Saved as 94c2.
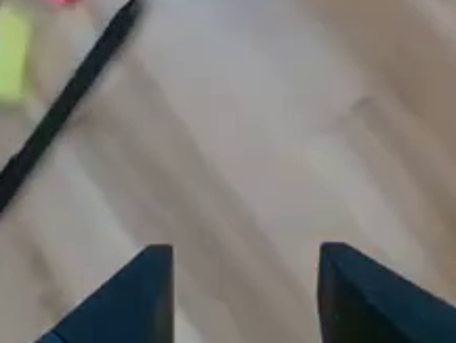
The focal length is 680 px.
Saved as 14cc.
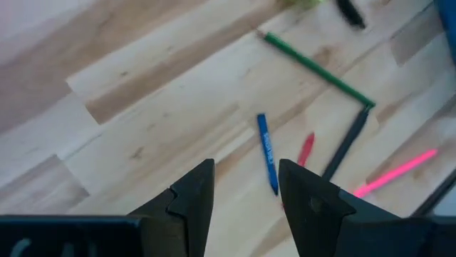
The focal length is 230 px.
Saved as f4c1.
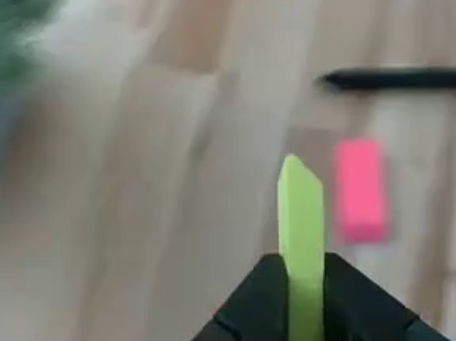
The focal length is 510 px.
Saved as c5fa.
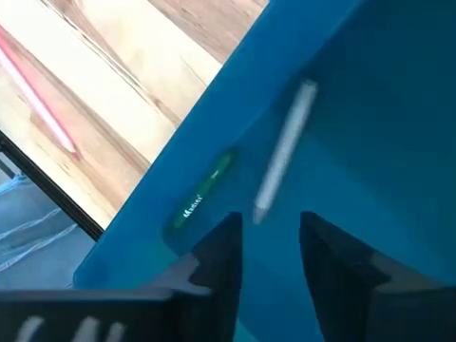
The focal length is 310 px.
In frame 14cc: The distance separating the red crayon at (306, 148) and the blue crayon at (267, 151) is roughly five centimetres.
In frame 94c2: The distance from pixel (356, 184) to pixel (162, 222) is nine centimetres.
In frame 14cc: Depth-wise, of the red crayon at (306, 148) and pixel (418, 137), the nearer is the red crayon at (306, 148).
